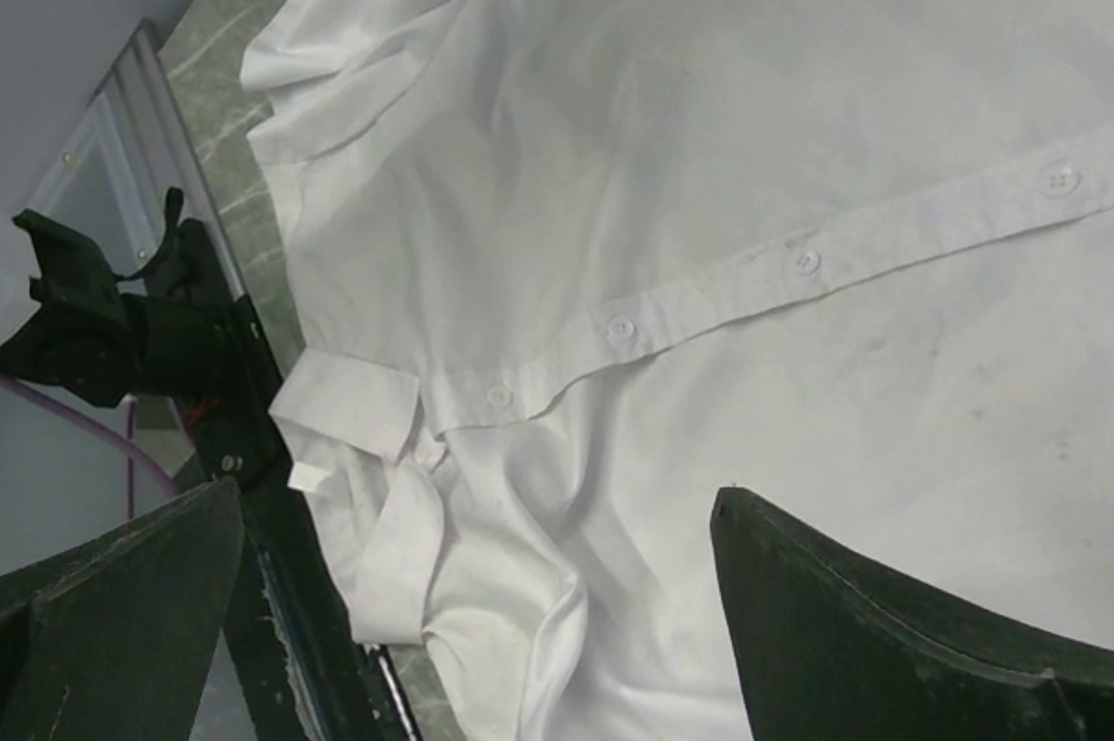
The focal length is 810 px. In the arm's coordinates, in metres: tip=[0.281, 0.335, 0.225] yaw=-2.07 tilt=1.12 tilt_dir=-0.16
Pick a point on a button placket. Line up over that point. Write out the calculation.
Button placket: at (853, 239)
Going straight down, the gripper lands at: (799, 510)
Gap right in the picture ≈ 0.028 m
Gap up in the picture ≈ 0.104 m
Picture right, in the arm's axes = (cos(yaw), sin(yaw)) = (cos(-2.07), sin(-2.07)) = (-0.479, -0.878)
Picture up, in the arm's axes = (-sin(yaw), cos(yaw)) = (0.878, -0.479)
Move = gap right × picture right + gap up × picture up = 0.028 × (-0.479, -0.878) + 0.104 × (0.878, -0.479) = (0.078, -0.074) m
Goal = tip + move = (0.281, 0.335) + (0.078, -0.074) = (0.359, 0.261) m
Distance to move = √(0.078² + (-0.074)²) = 0.108 m
Lined up already (within 0.02 m)? 0.108 ≥ 0.02, so no
